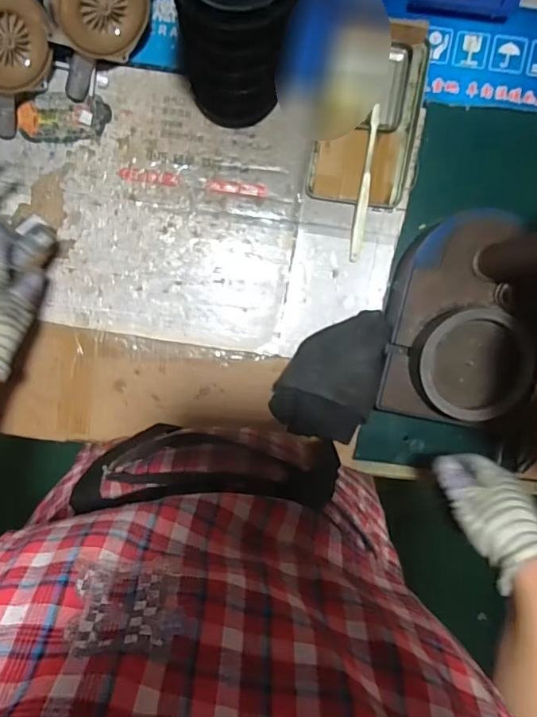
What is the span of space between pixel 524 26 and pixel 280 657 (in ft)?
2.372

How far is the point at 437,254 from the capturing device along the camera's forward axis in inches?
23.27

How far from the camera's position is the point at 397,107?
0.605 m

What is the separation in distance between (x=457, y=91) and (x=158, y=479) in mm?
575

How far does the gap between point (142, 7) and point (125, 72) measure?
0.077 meters

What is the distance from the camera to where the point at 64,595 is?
0.608 feet

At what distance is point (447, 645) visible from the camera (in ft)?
0.772

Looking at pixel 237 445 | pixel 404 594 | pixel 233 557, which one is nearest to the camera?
pixel 233 557

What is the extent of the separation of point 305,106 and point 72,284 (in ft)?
1.171

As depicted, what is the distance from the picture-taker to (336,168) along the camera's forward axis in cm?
60.8

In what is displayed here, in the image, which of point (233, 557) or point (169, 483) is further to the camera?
point (169, 483)

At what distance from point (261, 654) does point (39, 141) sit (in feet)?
2.012

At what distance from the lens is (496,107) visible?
24.65 inches

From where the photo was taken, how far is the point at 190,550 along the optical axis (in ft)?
0.766

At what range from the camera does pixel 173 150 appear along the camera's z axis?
0.593m

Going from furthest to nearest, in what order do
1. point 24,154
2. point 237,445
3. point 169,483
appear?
point 24,154 → point 237,445 → point 169,483

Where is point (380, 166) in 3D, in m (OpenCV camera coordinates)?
(0.130, -0.231, 0.613)

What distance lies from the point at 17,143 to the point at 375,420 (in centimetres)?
57.2

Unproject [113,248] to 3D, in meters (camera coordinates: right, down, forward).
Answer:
(-0.201, -0.139, 0.602)

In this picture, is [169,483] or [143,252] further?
[143,252]

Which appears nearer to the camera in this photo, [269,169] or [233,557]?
[233,557]

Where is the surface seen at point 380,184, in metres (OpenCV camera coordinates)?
(0.131, -0.211, 0.617)

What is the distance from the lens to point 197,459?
378 mm
